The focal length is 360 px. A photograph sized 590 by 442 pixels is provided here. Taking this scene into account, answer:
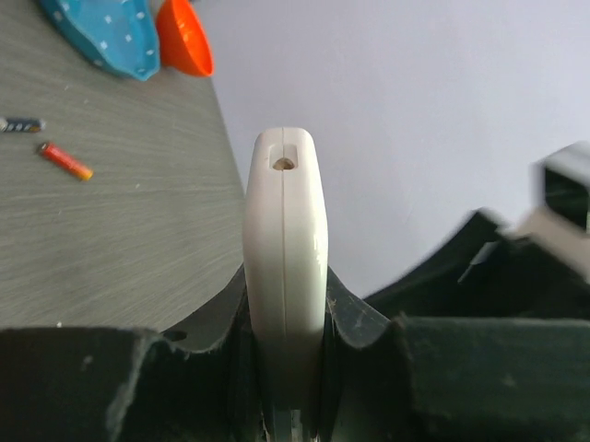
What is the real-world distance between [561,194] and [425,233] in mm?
539

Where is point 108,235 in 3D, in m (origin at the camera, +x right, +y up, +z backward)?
(-0.163, -0.011, -0.313)

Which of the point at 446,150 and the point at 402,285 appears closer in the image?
the point at 402,285

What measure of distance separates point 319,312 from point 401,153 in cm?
69.6

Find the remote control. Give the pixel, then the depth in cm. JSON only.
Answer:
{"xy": [286, 211], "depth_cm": 7.3}

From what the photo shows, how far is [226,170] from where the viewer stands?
0.67 metres

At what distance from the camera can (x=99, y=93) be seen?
352 millimetres

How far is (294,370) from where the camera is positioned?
0.278 feet

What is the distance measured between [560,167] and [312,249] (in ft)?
0.65

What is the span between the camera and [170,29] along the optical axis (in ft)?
1.54

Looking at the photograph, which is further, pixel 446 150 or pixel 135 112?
pixel 446 150

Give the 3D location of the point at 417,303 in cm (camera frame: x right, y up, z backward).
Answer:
(7.8, -5.2, -23.1)

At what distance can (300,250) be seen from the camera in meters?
0.07

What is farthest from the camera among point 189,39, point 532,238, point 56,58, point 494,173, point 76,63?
point 494,173

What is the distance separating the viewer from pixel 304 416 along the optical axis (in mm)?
92

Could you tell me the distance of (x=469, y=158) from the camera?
0.71 m

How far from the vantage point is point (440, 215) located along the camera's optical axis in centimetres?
72.8

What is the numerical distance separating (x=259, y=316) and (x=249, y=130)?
0.72 m
